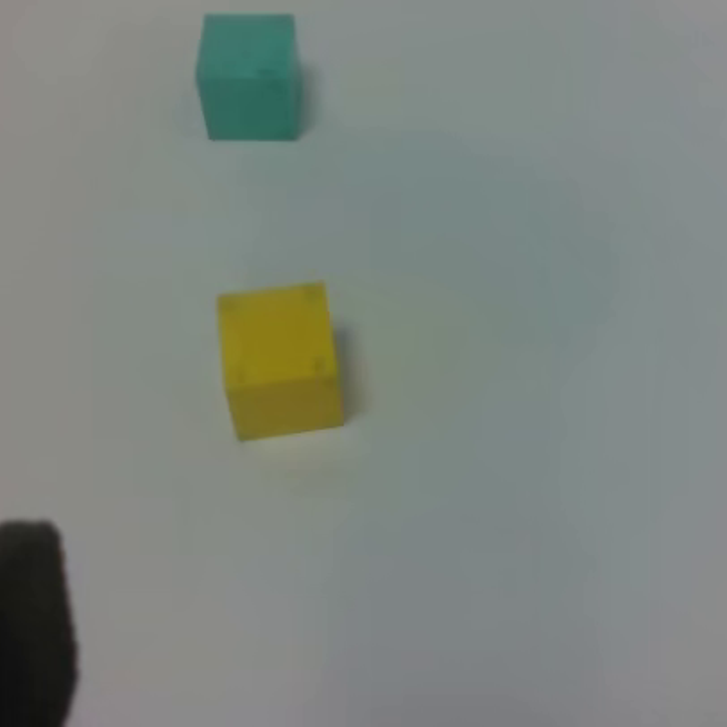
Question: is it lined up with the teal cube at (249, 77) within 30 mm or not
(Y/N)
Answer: N

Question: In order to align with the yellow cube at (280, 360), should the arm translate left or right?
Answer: Left.

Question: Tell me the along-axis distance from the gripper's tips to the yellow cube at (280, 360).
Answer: 24.3 cm along the approach axis.

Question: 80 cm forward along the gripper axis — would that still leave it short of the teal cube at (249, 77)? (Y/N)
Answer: N

